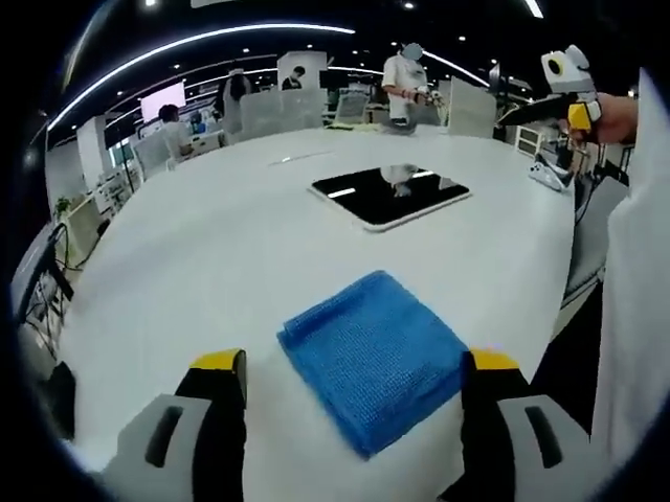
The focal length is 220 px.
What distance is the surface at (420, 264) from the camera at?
I'd estimate 7.7 in.

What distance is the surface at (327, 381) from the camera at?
I'd estimate 4.4 in.

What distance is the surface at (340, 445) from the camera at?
I'd estimate 3.4 in.

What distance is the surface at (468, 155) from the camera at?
I'd estimate 23.8 in.

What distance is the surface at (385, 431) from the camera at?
I'd estimate 3.3 in.

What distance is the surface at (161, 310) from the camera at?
I'd estimate 5.9 in.

